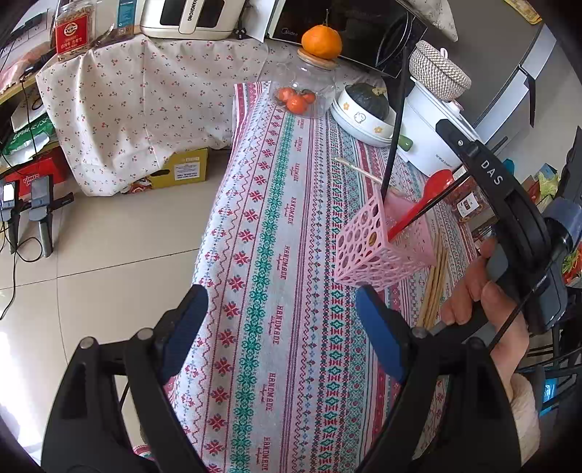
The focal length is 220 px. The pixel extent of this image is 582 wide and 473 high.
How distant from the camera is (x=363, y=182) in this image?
1.176ft

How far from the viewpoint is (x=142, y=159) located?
16.76 inches

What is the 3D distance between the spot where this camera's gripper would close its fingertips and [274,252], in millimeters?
115

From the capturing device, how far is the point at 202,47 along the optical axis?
34.1 cm

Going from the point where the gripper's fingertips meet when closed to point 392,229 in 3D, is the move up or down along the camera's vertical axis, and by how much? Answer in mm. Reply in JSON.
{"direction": "up", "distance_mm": 34}

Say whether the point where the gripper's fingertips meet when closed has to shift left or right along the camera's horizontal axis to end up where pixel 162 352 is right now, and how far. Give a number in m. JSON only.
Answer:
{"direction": "left", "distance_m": 0.042}

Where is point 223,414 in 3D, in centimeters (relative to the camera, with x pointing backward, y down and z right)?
(-14.3, 16.6, -5.1)

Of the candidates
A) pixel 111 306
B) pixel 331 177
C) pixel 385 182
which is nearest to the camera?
pixel 385 182

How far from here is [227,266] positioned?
0.22m

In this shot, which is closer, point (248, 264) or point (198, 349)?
point (198, 349)

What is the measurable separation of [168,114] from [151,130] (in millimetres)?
56

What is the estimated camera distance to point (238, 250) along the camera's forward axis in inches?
9.20

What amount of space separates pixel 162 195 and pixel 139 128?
211 mm

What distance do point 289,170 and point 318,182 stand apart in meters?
0.05

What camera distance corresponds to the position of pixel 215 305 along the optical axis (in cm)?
19.3

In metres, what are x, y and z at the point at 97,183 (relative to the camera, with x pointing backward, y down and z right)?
(-0.430, -0.118, -0.481)

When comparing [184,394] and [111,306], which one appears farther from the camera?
[111,306]

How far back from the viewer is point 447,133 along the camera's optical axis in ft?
0.45

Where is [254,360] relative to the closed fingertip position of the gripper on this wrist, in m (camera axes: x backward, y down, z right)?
(-0.050, 0.087, -0.024)

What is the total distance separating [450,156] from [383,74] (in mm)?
378

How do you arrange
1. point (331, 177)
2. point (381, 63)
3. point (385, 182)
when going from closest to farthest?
point (385, 182) → point (331, 177) → point (381, 63)

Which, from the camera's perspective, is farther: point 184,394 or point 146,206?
point 146,206

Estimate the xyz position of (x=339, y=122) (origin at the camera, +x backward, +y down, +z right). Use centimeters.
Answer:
(-41.4, -22.1, 12.1)

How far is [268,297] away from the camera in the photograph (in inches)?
8.57

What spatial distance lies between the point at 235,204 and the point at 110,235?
0.45 metres

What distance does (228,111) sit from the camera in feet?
1.73

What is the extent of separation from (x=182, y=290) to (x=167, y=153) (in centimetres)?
32.1
